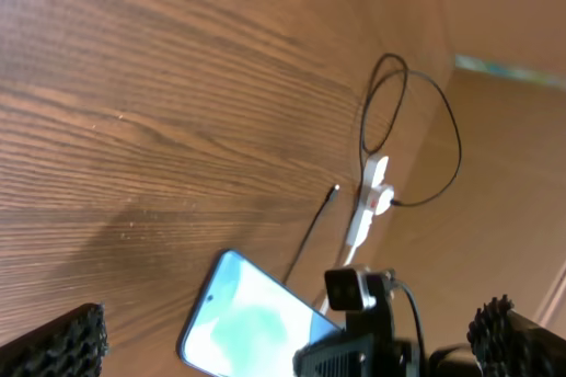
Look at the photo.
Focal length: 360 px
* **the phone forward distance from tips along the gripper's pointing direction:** 10.9 centimeters
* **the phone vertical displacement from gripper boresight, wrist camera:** Down: 11.2 centimeters
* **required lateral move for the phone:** Left
